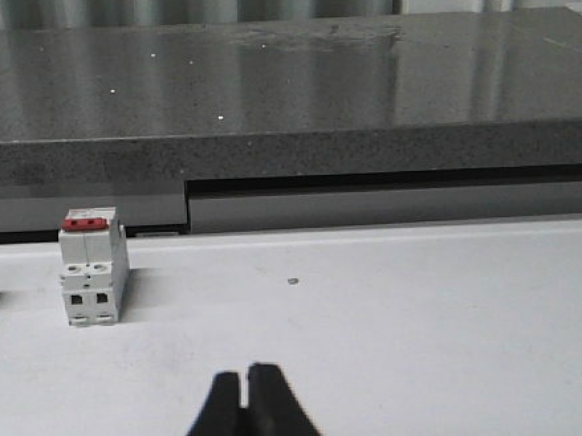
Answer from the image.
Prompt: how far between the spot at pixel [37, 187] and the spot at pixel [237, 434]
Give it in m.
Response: roughly 0.503 m

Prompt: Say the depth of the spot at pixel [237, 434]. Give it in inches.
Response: The spot at pixel [237, 434] sits about 3.5 in away.

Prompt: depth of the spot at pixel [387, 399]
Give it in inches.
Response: Approximately 15.4 in.

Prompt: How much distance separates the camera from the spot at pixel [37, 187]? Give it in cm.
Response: The spot at pixel [37, 187] sits about 54.3 cm away.

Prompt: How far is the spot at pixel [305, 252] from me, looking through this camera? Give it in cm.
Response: About 55.4 cm.

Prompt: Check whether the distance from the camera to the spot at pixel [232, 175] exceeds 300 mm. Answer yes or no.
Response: yes

